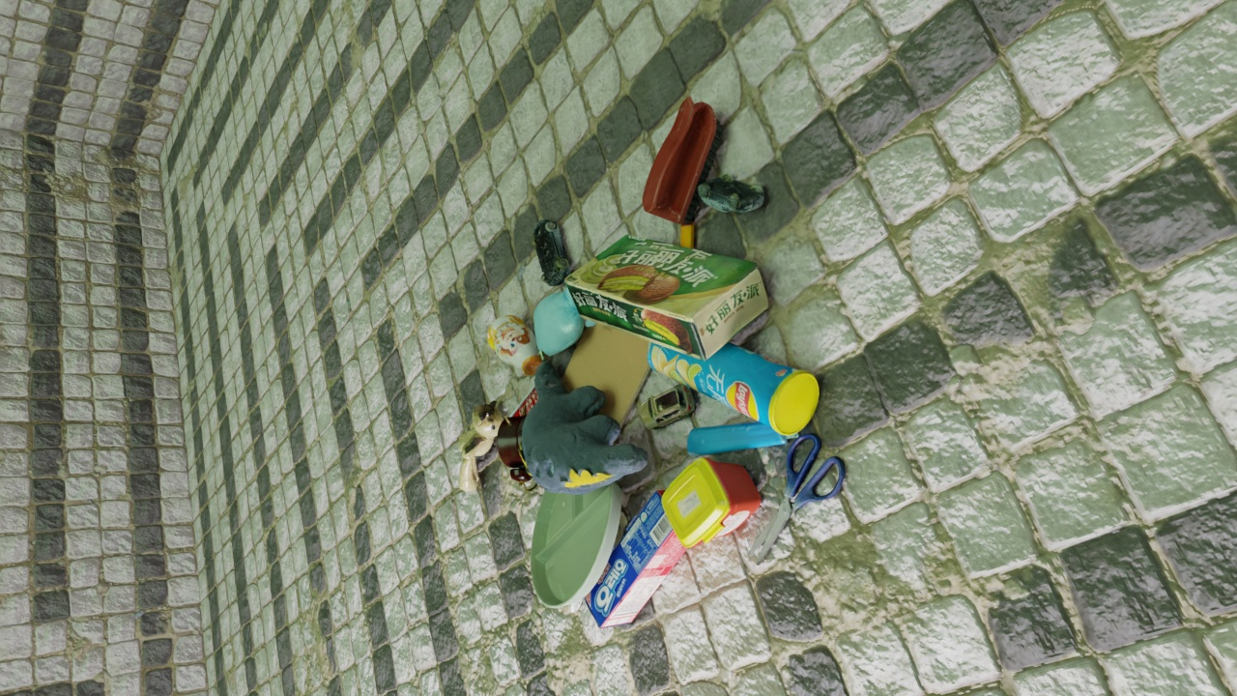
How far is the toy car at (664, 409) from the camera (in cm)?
110.6
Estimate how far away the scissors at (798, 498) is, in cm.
95.8
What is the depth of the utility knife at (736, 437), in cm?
102.0
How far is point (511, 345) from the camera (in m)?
1.309
